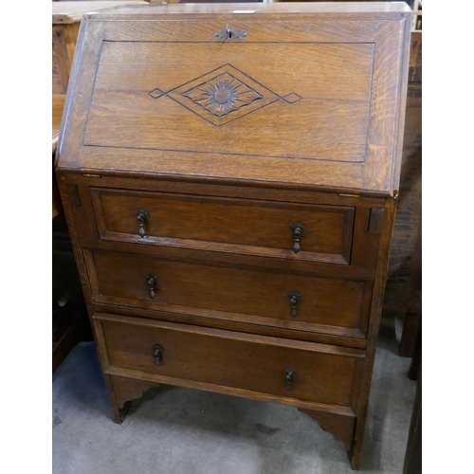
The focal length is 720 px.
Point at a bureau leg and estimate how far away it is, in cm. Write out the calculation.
Pixel: (125, 393)
Edge pixels: (112, 413), (137, 378)
Size in the image = sqrt((137 - 112)^2 + (413 - 378)^2) = 43 px
True size ≈ 11.9 cm
Distance from the camera = focal length * true size / size in the image = 720 * 11.9 / 43 = 199.3 cm
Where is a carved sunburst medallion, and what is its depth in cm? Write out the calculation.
Pixel: (224, 95)
Edge pixels: (148, 93), (300, 97)
Size in the image = sqrt((300 - 148)^2 + (97 - 93)^2) = 152 px
True size ≈ 33.7 cm
Distance from the camera = focal length * true size / size in the image = 720 * 33.7 / 152 = 159.6 cm
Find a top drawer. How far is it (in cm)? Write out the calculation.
Pixel: (226, 224)
Edge pixels: (95, 212), (351, 237)
Size in the image = sqrt((351 - 95)^2 + (237 - 212)^2) = 257 px
True size ≈ 57.3 cm
Distance from the camera = focal length * true size / size in the image = 720 * 57.3 / 257 = 160.5 cm
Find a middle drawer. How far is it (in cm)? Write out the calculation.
Pixel: (232, 292)
Edge pixels: (87, 269), (369, 309)
Size in the image = sqrt((369 - 87)^2 + (309 - 269)^2) = 285 px
True size ≈ 67.4 cm
Distance from the camera = focal length * true size / size in the image = 720 * 67.4 / 285 = 170.3 cm
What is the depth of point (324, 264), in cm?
158.7
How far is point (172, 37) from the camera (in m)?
1.660
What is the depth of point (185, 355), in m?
1.845
